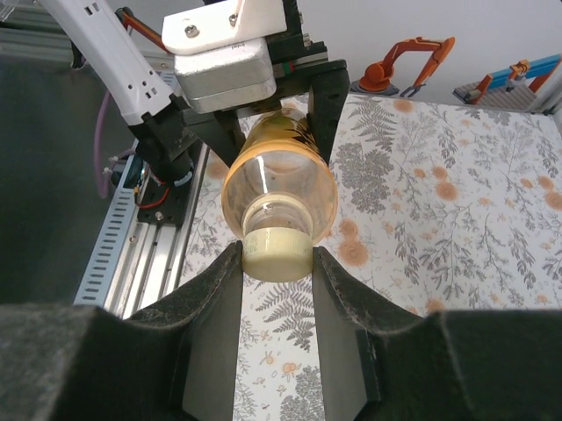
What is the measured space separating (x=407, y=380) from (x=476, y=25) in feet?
2.618

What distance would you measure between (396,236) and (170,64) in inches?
22.57

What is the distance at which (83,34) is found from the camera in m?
0.378

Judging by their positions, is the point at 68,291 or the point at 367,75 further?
the point at 367,75

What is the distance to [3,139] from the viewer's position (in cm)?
60.0

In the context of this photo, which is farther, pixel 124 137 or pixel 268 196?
pixel 124 137

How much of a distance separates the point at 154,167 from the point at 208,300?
18.76 inches

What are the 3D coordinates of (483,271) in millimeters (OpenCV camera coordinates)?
(315, 98, 538)

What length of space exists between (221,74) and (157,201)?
42.9 cm

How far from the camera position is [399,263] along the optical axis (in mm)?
534

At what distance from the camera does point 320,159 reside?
0.588 ft

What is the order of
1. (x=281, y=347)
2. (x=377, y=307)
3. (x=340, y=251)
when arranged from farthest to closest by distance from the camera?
(x=340, y=251)
(x=281, y=347)
(x=377, y=307)

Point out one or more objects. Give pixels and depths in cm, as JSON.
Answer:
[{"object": "counter", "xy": [457, 211], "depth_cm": 59.3}, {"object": "juice bottle", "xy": [281, 180], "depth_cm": 16.9}, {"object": "pale yellow cap", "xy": [277, 254], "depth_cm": 13.8}]

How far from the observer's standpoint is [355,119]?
689mm

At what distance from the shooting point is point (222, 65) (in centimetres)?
14.6

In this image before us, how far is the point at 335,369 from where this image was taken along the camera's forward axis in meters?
0.086

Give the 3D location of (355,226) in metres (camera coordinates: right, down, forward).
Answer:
(0.118, 0.029, 0.562)

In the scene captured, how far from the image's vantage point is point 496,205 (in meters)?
0.606
